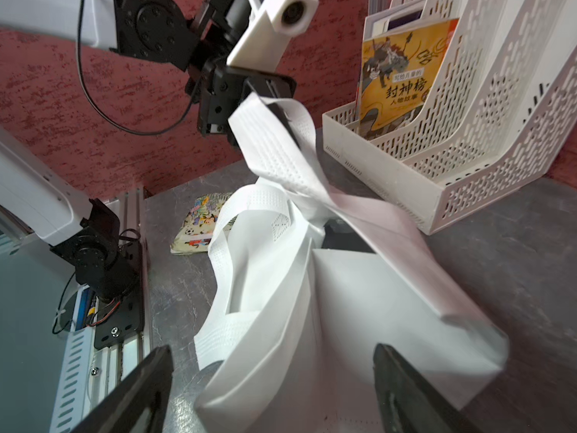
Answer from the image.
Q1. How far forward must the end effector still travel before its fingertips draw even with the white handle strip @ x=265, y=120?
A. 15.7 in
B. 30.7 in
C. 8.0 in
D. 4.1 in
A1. D

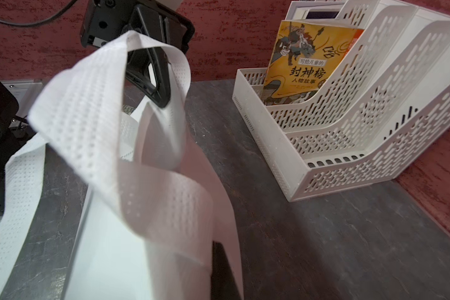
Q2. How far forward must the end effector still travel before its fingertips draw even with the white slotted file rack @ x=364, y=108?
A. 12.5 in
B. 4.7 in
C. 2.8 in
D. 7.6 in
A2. A

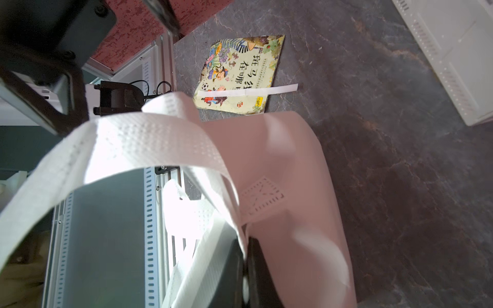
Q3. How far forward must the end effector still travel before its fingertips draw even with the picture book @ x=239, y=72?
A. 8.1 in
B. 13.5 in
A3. B

